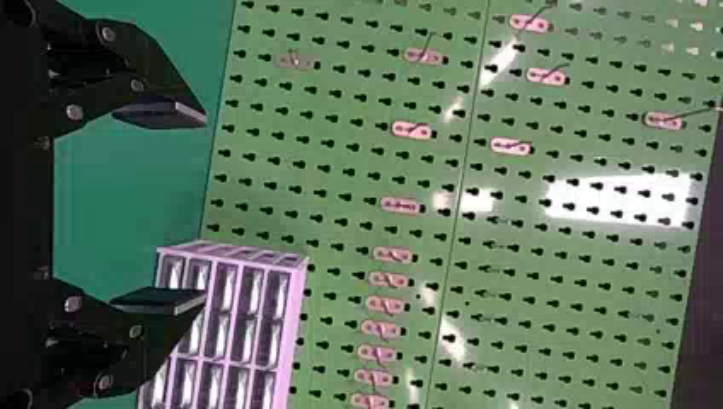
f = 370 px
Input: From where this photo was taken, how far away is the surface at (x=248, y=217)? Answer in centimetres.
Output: Estimated at 73.0 cm.
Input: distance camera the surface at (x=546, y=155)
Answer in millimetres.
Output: It's roughly 735 mm from the lens.
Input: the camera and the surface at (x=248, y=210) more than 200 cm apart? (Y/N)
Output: N
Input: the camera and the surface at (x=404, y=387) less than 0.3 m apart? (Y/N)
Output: N
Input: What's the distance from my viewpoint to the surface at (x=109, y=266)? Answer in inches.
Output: The surface at (x=109, y=266) sits about 18.4 in away.
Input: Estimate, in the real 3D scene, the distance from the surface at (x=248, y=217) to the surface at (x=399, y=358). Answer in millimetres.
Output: Around 424 mm, point to point.
